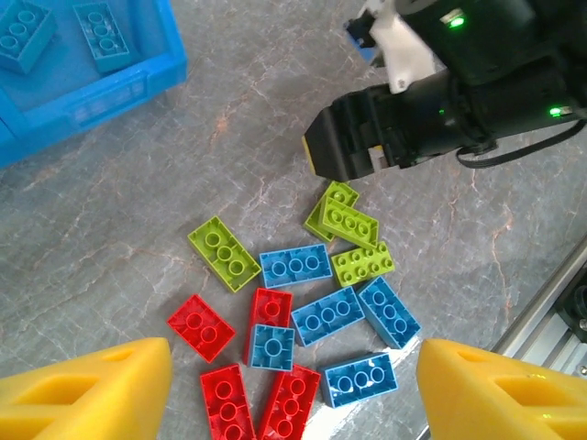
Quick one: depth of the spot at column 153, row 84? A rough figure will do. It's roughly 33 cm from the lens.
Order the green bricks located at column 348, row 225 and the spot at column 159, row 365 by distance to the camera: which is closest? The nearer one is the spot at column 159, row 365.
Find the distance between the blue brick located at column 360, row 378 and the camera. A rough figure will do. 32 cm.
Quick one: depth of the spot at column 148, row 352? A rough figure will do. It's 8 cm away.
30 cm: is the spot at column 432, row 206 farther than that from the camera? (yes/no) Yes
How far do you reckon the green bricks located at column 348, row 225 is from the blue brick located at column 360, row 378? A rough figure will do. Around 14 cm.
